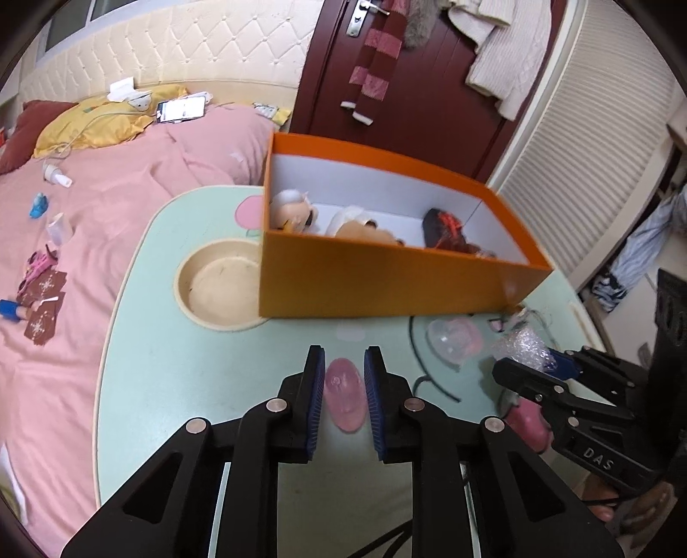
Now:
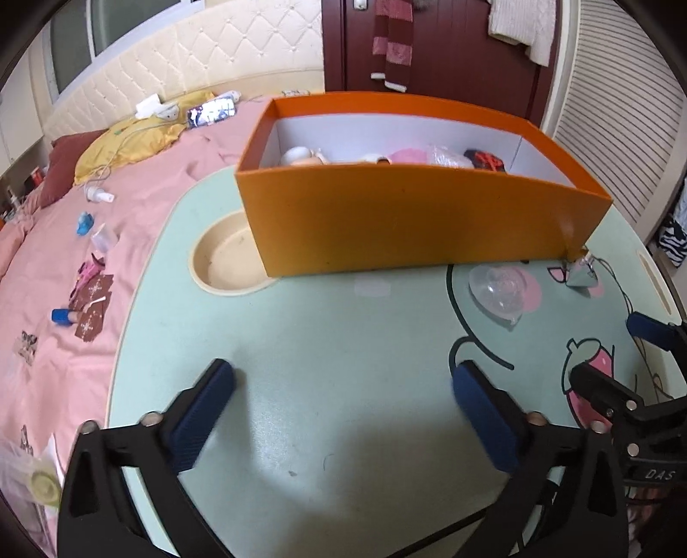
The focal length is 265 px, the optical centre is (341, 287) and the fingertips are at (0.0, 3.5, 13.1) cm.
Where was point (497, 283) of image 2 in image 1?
[449, 334]
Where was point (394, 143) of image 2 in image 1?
[370, 195]
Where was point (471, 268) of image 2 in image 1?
[429, 320]
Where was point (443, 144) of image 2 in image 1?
[411, 200]
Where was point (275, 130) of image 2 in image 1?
[273, 169]
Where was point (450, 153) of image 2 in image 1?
[416, 209]
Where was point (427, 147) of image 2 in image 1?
[397, 201]
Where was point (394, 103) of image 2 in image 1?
[376, 158]
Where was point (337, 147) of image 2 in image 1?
[322, 193]
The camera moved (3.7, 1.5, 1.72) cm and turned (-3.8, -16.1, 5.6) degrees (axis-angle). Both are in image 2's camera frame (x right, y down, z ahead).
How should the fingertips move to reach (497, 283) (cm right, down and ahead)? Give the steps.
Match in image 1: (449, 334)
Lens distortion: too large to triangulate
Depth ≈ 14.3 cm
Right of the camera ≈ 9.7 cm
Down from the camera ≈ -0.3 cm
From the fingertips = (right, down, depth) - fingertips = (9.7, -0.3, 14.3) - (0.0, 3.5, 13.1) = (9.7, -3.8, 1.2) cm
Between the fingers? no
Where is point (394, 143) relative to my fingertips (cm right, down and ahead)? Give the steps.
Match in image 1: (370, 195)
Lens distortion: too large to triangulate
Depth ≈ 19.7 cm
Right of the camera ≈ 4.6 cm
Down from the camera ≈ -12.3 cm
From the fingertips = (right, down, depth) - fingertips = (4.6, -12.3, 19.7) - (0.0, 3.5, 13.1) = (4.6, -15.8, 6.6) cm
Between the fingers? no
